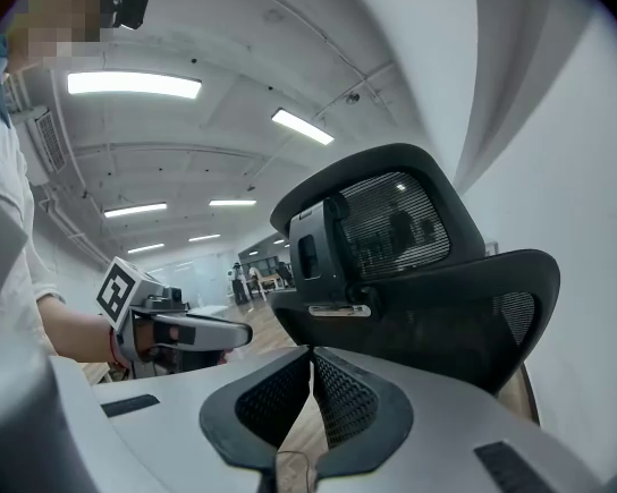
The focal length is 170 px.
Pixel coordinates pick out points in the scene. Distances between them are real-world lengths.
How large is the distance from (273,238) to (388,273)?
17.786ft

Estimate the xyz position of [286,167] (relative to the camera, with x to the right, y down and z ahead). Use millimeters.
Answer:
(-602, -2171, 4477)

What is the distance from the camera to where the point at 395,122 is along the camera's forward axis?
3265 millimetres

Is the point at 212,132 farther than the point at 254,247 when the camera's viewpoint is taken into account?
No

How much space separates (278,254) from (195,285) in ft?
9.386

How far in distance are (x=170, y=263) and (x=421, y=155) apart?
6.618 m

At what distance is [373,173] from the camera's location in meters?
0.211

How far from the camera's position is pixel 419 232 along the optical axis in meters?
0.200

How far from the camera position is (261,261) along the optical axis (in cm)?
561.5

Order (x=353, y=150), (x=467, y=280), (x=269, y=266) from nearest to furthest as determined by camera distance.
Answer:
(x=467, y=280) < (x=353, y=150) < (x=269, y=266)

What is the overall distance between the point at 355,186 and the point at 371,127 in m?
4.468

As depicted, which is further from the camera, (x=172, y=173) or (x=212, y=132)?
(x=172, y=173)

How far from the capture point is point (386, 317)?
205mm

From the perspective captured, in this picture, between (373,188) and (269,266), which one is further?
(269,266)

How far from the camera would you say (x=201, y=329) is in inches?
4.56

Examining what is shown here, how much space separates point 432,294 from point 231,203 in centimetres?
532.5

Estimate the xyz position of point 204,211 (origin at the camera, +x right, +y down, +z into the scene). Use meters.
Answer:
(-3.512, -1.233, 5.311)

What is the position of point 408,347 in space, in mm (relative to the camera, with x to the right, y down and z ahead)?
(144, 142, 199)

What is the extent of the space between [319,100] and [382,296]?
361.1 cm

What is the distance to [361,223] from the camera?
234mm

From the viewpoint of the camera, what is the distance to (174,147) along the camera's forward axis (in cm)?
244.2

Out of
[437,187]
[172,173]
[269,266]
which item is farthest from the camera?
[269,266]

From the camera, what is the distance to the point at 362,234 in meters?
0.235
